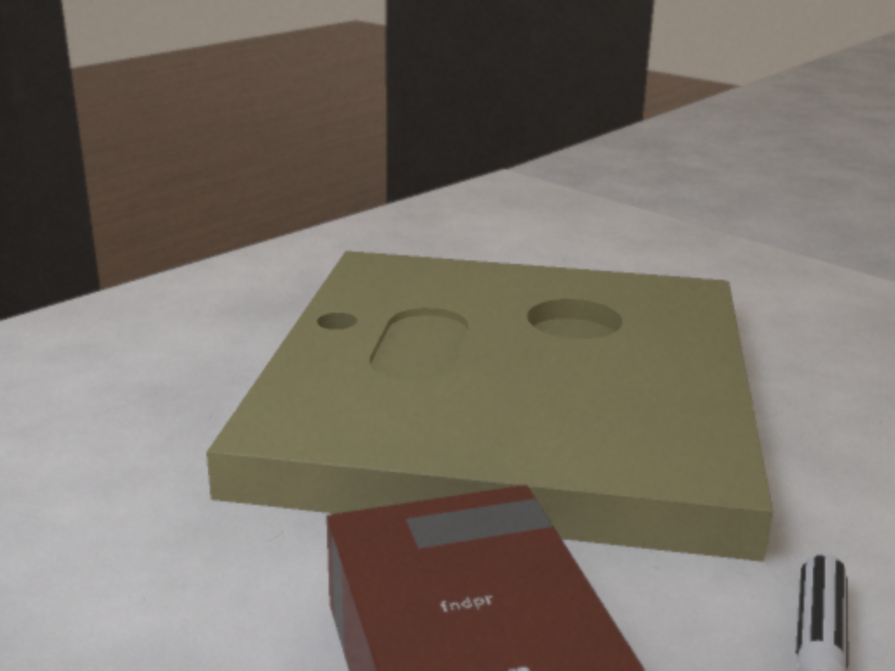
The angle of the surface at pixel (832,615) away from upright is 80°.
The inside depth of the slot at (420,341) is 0.4 cm.
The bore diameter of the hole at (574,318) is 4.7 cm.
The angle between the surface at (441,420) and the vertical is 90°.
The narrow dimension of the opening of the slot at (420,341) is 3.9 cm.
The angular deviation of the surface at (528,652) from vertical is 90°.
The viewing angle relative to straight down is 64°.
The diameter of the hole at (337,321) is 2.0 cm.
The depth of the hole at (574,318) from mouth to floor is 1.1 cm.
